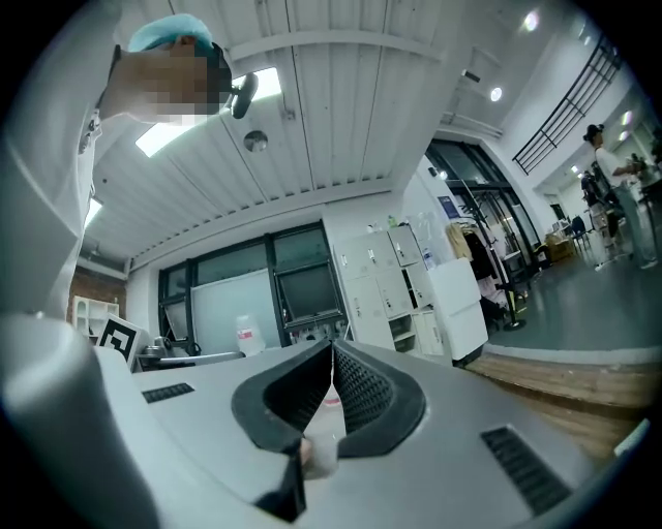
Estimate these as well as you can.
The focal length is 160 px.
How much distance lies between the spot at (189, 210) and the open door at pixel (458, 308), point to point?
about 3.62 meters

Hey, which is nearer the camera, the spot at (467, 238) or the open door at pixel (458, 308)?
the open door at pixel (458, 308)

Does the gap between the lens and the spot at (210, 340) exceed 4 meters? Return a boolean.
false

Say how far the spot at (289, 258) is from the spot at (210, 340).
about 1.92 meters

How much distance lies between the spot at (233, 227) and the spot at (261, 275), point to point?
about 0.88 meters

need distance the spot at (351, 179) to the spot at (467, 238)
about 1.91 meters

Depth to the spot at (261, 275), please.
about 2.32 meters

